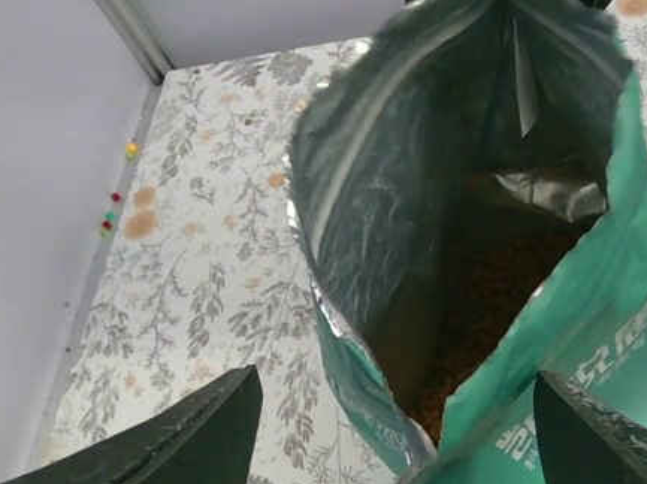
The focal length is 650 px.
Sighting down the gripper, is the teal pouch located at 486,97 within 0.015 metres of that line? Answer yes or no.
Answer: no
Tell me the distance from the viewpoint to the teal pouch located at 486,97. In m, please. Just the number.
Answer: 0.228
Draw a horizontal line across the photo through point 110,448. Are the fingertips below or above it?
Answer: above
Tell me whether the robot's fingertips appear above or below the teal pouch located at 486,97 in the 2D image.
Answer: below
